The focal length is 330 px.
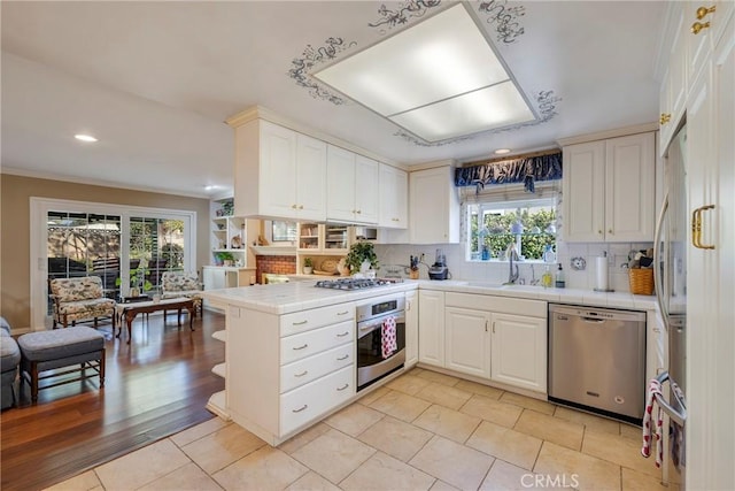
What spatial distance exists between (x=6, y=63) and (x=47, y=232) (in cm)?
440

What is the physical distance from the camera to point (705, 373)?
0.95 metres

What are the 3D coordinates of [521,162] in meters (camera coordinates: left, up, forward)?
(-1.57, 0.84, 3.33)

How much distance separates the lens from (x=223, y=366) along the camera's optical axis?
2.60 meters

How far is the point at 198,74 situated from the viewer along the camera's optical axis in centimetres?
187

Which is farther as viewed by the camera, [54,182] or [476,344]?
[54,182]

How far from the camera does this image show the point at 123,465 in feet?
6.34

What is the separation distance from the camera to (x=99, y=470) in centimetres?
188

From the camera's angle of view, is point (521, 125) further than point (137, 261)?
No

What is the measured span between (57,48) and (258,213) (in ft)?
4.27

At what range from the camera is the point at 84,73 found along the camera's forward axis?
1.85 meters

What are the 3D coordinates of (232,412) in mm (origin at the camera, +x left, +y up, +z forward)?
(1005, -1240, 2436)

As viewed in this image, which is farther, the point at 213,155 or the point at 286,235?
the point at 286,235

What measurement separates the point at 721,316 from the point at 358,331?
2.17m

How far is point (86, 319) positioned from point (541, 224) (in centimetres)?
625

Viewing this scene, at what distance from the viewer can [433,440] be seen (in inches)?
86.8

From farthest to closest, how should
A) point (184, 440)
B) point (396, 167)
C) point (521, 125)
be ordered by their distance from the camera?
point (396, 167) → point (521, 125) → point (184, 440)

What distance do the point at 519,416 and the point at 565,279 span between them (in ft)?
4.63

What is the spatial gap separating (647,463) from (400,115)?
9.02ft

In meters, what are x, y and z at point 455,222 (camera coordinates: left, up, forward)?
(-1.01, 0.26, 3.75)

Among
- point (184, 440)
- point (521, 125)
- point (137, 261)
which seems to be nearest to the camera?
point (184, 440)

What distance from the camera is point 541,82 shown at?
77.3 inches

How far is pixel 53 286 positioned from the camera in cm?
481
